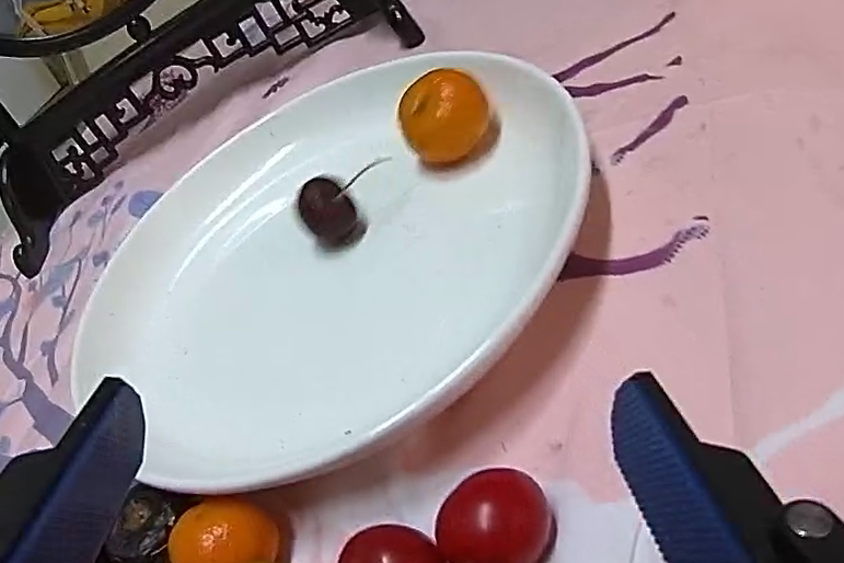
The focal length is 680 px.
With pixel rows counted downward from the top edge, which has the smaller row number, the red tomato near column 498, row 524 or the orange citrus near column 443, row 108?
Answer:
the orange citrus
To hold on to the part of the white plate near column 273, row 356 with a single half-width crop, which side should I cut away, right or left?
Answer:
right
